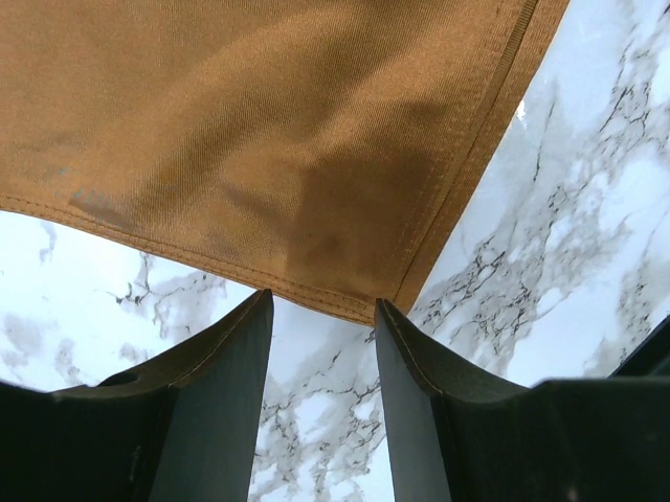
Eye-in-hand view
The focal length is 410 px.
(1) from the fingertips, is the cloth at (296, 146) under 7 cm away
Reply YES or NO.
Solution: YES
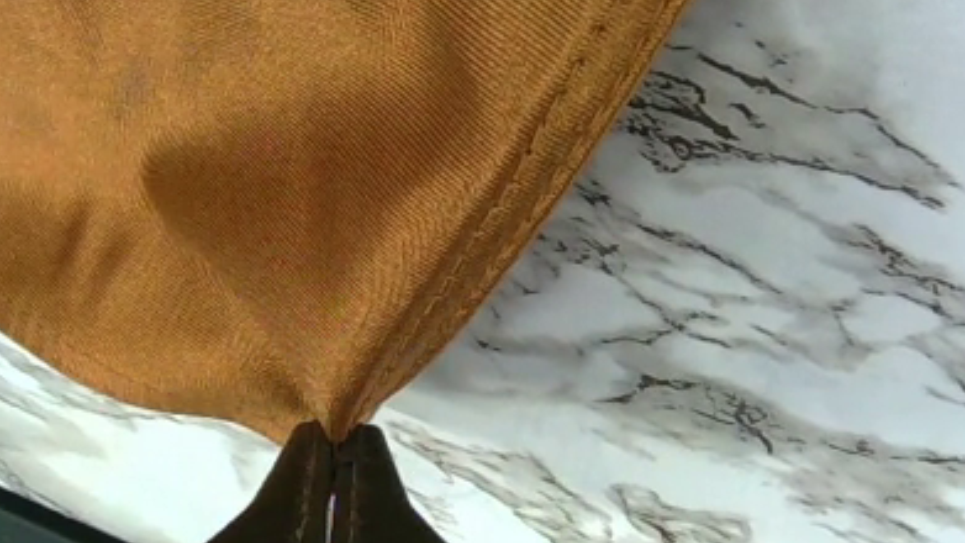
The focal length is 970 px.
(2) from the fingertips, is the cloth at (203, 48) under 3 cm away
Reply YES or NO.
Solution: NO
